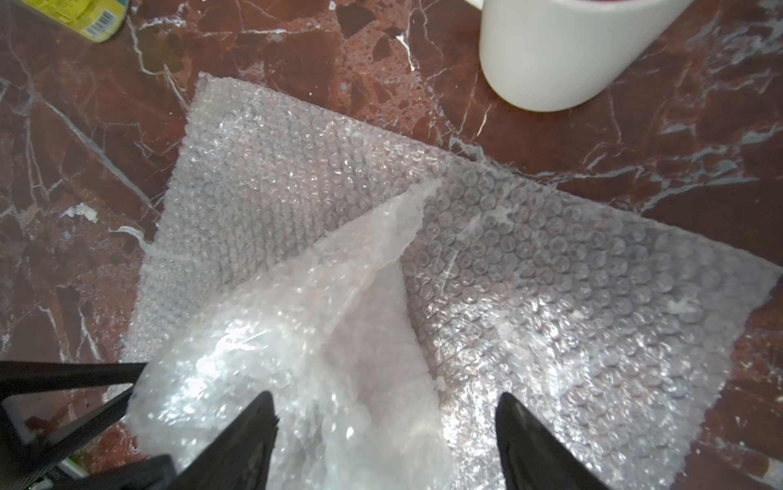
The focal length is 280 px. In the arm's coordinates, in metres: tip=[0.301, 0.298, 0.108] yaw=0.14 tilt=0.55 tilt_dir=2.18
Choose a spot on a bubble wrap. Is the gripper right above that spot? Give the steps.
Bubble wrap: pixel (575, 305)
Where the gripper would land: (421, 329)
Offset right in the image ≈ 0.093 m
Offset up in the image ≈ 0.020 m
Image right, in the arm's axes = (cos(yaw), sin(yaw)) = (cos(0.14), sin(0.14)) = (0.990, 0.140)
Image up, in the arm's axes = (-sin(yaw), cos(yaw)) = (-0.140, 0.990)
Move = offset right × image right + offset up × image up = 0.093 × (0.990, 0.140) + 0.020 × (-0.140, 0.990) = (0.089, 0.033) m
New position = tip + move = (0.301, 0.298) + (0.089, 0.033) = (0.390, 0.331) m
Length of the move = √(0.089² + 0.033²) = 0.095 m
Lined up (within 0.02 m)? 0.095 ≥ 0.02, so no
